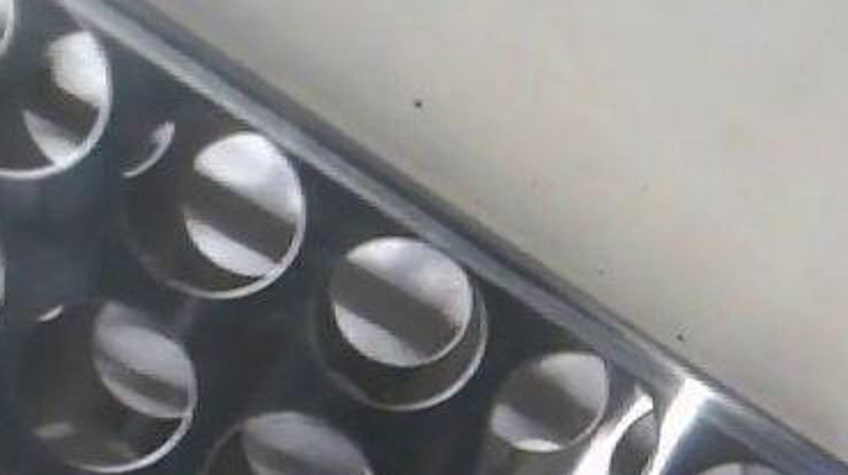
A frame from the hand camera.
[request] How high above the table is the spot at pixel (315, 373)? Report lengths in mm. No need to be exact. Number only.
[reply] 87
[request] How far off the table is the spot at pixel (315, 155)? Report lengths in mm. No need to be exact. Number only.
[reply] 89
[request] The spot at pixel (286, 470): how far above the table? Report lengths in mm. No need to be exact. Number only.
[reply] 82
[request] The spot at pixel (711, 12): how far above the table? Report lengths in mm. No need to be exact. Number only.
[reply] 0
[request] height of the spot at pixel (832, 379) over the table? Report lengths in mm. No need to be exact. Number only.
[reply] 0
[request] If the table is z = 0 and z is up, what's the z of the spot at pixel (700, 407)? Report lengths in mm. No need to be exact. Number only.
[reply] 89
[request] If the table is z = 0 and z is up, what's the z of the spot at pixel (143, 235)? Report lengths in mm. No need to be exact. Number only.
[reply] 86
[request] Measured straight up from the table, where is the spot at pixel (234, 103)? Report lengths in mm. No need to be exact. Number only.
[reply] 89
